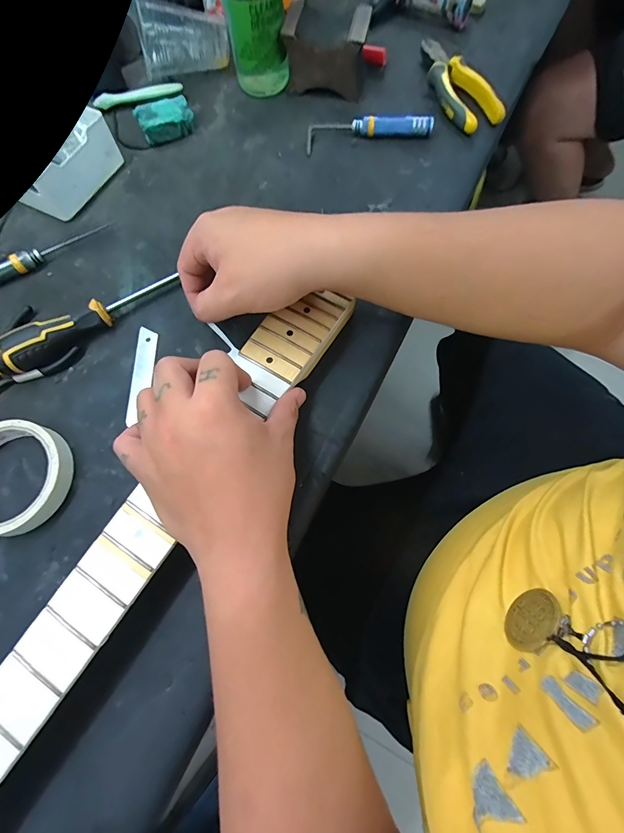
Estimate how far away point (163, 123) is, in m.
0.412
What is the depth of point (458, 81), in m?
0.423
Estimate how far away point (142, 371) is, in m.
0.337
